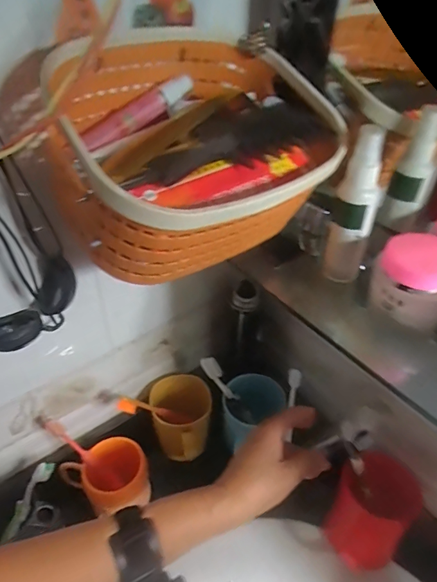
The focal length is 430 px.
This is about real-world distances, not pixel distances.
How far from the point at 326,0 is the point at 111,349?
1.346 ft

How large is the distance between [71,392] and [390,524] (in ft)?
1.270

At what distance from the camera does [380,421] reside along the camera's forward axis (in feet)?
1.524

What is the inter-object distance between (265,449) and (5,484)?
13.43 inches

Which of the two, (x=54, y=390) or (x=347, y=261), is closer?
(x=347, y=261)

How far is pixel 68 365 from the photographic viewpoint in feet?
1.603

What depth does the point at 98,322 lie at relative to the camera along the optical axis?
19.13 inches

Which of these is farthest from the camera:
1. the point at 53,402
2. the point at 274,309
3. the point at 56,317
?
the point at 274,309

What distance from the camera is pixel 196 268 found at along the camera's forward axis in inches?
13.03

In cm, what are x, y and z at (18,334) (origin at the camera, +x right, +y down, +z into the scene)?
(-18.9, 4.1, 40.2)

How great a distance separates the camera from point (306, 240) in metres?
0.443

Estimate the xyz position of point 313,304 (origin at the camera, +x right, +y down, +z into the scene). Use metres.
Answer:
(0.093, 0.014, 0.417)

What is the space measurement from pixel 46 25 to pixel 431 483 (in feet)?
1.830

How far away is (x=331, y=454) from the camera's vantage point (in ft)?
1.700

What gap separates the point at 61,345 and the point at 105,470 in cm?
17.6

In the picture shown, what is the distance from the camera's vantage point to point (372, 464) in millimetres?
542

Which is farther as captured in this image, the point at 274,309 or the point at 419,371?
the point at 274,309

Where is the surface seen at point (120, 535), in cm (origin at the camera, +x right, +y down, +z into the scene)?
(-7.8, 19.5, 34.0)

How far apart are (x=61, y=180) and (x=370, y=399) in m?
0.420

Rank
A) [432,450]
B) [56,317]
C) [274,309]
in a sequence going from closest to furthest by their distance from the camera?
[56,317] < [432,450] < [274,309]

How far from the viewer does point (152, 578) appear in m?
0.344

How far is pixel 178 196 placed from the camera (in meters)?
0.280

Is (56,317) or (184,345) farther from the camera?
(184,345)
